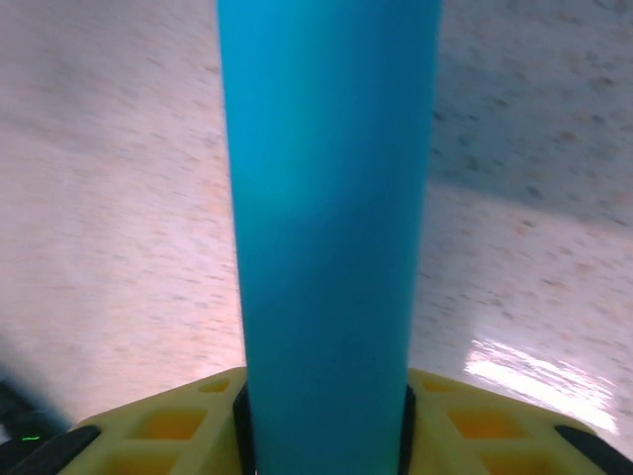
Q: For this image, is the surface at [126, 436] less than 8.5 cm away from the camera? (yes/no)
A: Yes
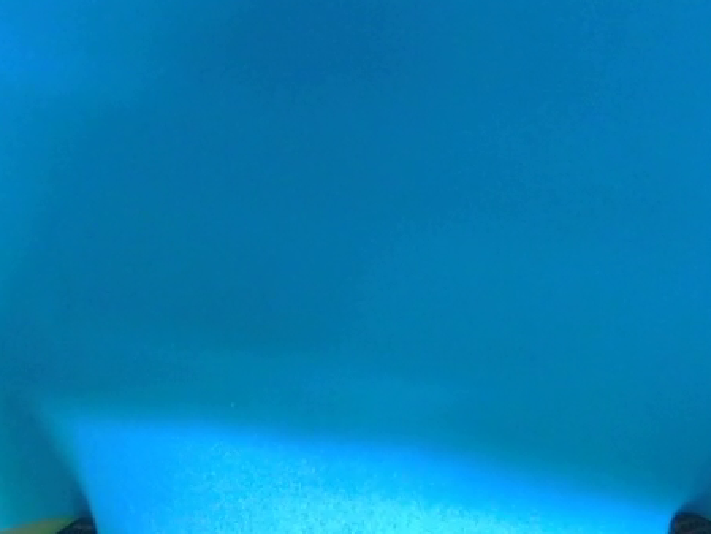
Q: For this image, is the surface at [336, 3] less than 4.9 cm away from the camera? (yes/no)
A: No
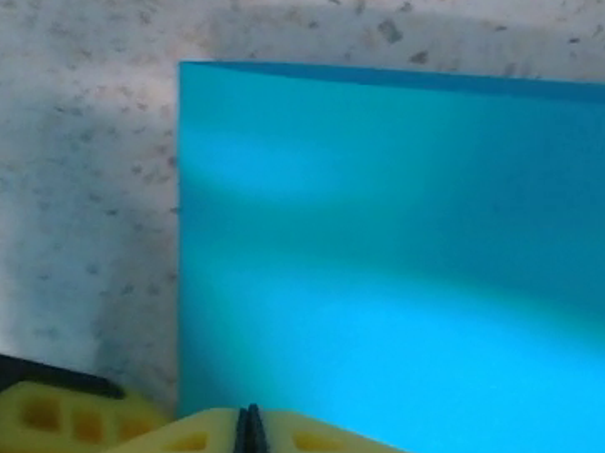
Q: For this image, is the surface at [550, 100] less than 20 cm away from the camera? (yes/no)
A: Yes
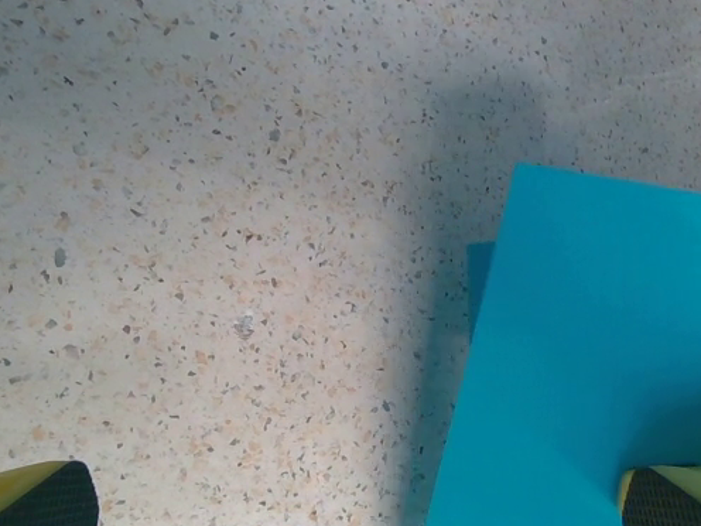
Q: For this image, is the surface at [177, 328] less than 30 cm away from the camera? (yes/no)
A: Yes
